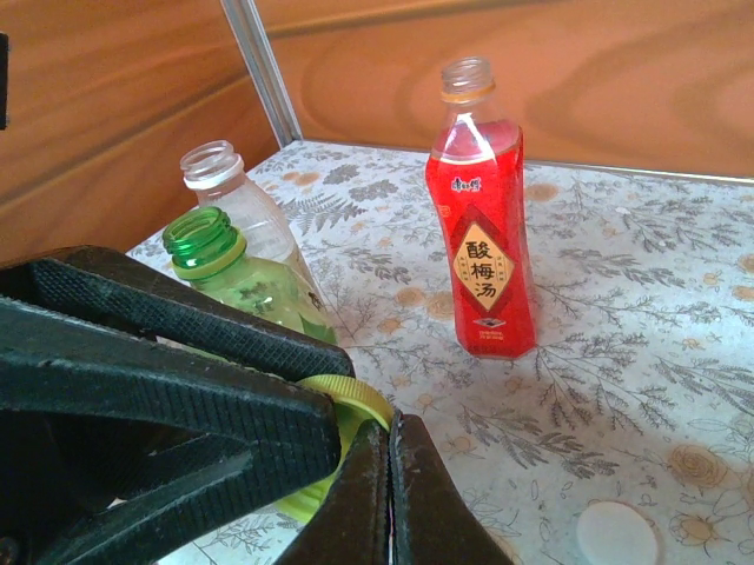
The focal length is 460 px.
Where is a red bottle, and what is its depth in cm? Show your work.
Pixel: (475, 167)
Endpoints: (437, 211), (521, 206)
Span in the image = √((521 − 437)² + (211 − 206)²) = 84 px
Physical span ≈ 5.1 cm
Distance = focal length × physical span ÷ span in the image = 460 × 5.1 ÷ 84 = 27.9 cm
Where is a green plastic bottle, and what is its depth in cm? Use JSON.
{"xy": [205, 246], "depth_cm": 17.5}
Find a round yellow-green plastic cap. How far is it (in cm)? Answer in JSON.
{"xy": [359, 403], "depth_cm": 8.9}
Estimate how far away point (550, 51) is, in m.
0.532
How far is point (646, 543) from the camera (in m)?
0.237
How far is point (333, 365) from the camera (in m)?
0.099
